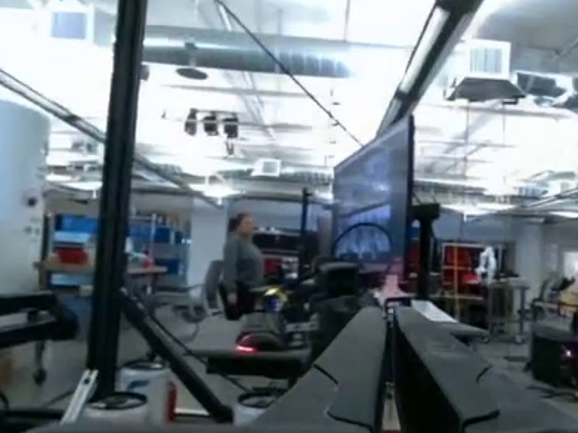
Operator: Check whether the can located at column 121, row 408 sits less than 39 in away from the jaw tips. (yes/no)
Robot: Yes.
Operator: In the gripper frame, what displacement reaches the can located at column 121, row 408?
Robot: 8.4 in left / 9.3 in down / 10.2 in forward.
